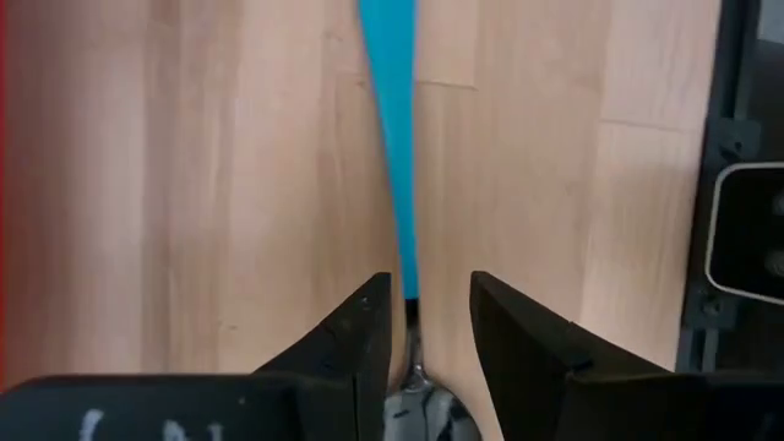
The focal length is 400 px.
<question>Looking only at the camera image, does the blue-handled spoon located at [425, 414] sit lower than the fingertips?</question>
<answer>Yep.</answer>
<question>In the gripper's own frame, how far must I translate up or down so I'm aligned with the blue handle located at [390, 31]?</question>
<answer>Shift 6.9 centimetres up.</answer>
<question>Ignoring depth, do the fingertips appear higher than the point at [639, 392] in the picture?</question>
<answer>Yep.</answer>
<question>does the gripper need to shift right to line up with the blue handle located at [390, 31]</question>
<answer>nope</answer>
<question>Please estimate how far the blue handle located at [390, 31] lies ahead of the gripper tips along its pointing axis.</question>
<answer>3.0 centimetres in the pointing direction.</answer>
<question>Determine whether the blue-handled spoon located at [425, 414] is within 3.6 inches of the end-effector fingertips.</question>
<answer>yep</answer>
